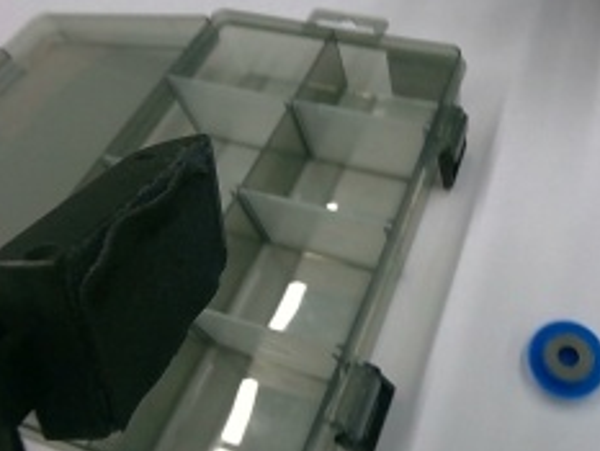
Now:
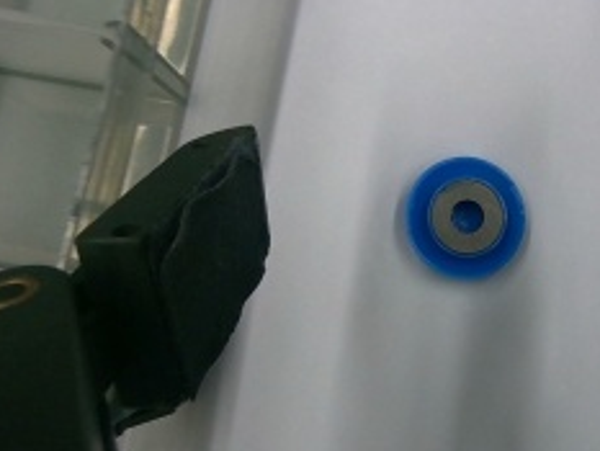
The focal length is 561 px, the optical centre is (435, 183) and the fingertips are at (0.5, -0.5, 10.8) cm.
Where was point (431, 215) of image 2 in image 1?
[544, 352]
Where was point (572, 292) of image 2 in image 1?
out of view
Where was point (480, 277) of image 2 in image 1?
[576, 397]
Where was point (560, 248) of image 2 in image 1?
out of view
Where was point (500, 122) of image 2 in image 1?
[592, 303]
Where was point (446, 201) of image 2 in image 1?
[554, 344]
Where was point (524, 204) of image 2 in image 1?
out of view
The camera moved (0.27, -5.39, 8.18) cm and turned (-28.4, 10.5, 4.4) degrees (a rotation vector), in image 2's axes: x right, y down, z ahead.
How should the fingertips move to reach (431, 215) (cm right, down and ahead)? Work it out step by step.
Match in image 1: (544, 352)
Lens distortion: small
Without the rotation = (544, 352) rotated by (28.4, -10.5, -4.4) degrees = (438, 62)
Parallax in y = 62 - 215 = -153 px
Pixels from centre = 62 - 183 = -121 px
Depth = (focal length · move down - pixels from centre · move ahead) / parallax = (561 · (-5.39) - (-121) · 8.18) / (-153) = (-3023.79 - (-989.78)) / (-153) = -2034.01 / (-153) = 13.3 cm
Right of the camera = (x - centre x) · depth / focal length = (431 - 435) · 13.3 / 561 = -0.1 cm
Down from the camera = (y - centre y) · depth / focal length = (215 - 183) · 13.3 / 561 = 0.8 cm
From the fingertips = (right, down, depth) - fingertips = (-0.1, 0.8, 13.3) - (0.5, -0.5, 10.8) = (-0.6, 1.3, 2.5) cm
Between the fingers? no
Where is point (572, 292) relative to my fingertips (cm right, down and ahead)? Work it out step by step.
Match in image 1: out of view, so can't triangulate
Depth ≈ 14.3 cm
Right of the camera = (x - centre x) · depth / focal length = (572 - 435) · 14.3 / 561 = 3.5 cm
Down from the camera = (y - centre y) · depth / focal length = (292 - 183) · 14.3 / 561 = 2.8 cm
From the fingertips = (right, down, depth) - fingertips = (3.5, 2.8, 14.3) - (0.5, -0.5, 10.8) = (3.0, 3.3, 3.5) cm
Between the fingers? no
